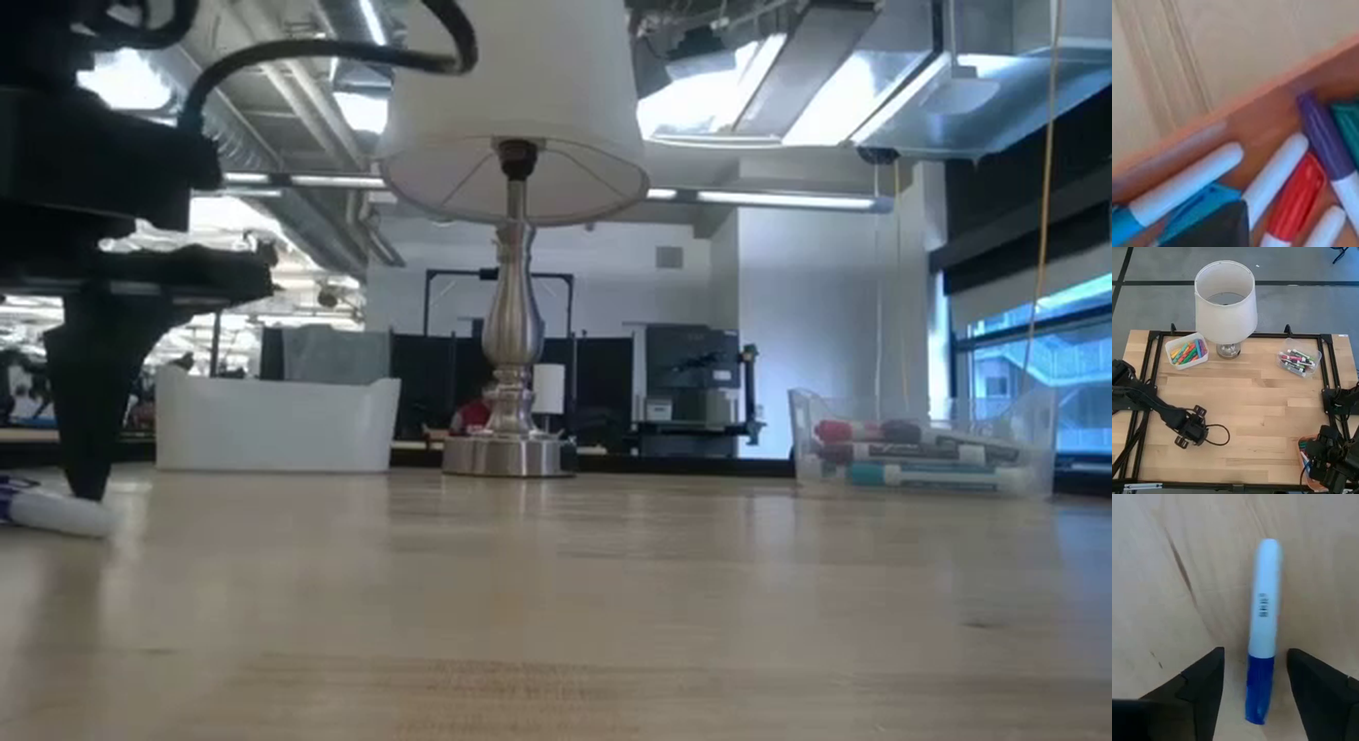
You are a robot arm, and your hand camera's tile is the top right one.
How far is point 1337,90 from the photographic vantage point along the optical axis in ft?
0.711

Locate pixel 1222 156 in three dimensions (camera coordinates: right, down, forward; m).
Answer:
(-0.004, 0.014, 0.221)

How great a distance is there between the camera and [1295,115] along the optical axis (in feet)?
0.731

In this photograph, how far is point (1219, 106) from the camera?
232 mm

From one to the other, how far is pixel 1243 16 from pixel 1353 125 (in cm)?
6.7

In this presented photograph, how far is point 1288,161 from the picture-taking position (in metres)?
0.220

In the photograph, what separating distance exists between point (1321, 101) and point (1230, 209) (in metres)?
0.130

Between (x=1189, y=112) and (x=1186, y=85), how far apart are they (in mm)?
12

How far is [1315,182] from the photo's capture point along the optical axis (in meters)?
0.220

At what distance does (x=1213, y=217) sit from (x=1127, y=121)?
0.486 ft

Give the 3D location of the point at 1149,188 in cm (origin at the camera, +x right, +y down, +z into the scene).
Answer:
(-3.5, 2.8, 23.0)

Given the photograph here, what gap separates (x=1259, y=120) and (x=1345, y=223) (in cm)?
5.9

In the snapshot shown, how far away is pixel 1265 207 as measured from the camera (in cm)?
22.1

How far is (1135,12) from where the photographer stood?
0.757 ft

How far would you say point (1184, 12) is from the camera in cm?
23.0

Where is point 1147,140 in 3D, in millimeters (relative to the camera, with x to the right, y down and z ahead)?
(-36, 8, 234)

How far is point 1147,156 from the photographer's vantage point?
0.515 feet
